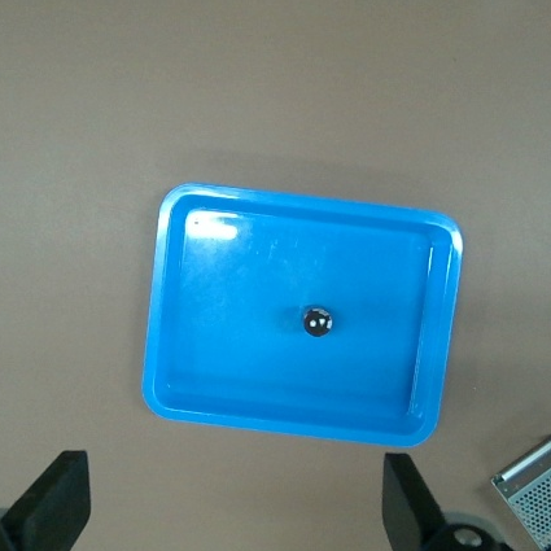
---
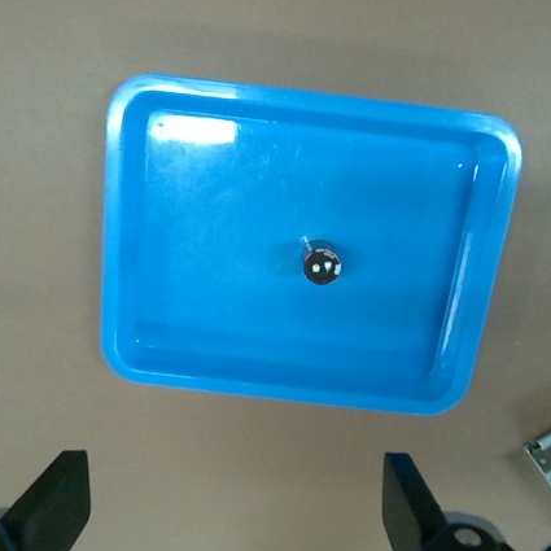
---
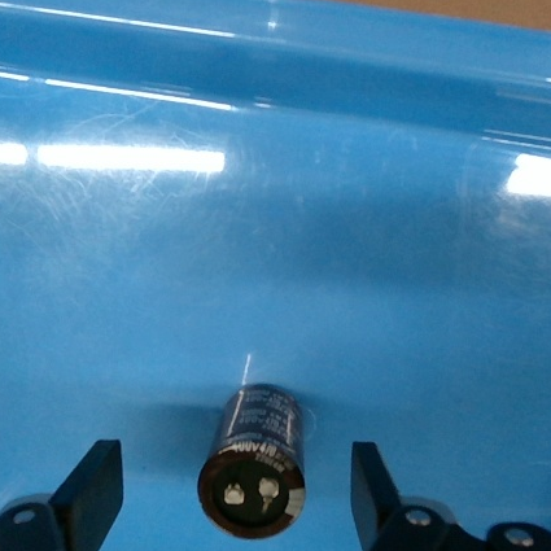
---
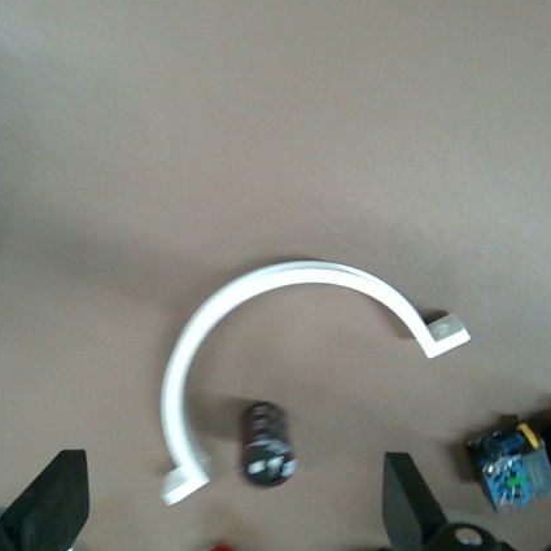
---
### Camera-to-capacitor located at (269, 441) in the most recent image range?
Looking through the camera, the capacitor located at (269, 441) in the most recent image is about 26.5cm away.

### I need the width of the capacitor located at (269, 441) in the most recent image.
A grasp on the capacitor located at (269, 441) in the most recent image requires a jaw opening of about 2.7cm.

